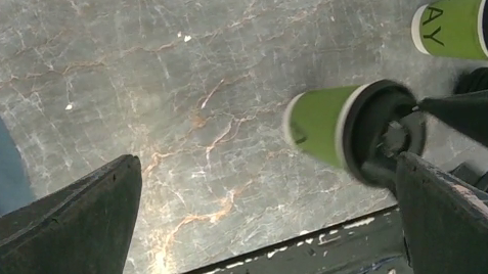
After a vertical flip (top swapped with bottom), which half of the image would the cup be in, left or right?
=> Right.
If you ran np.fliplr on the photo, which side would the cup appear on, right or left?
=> Left.
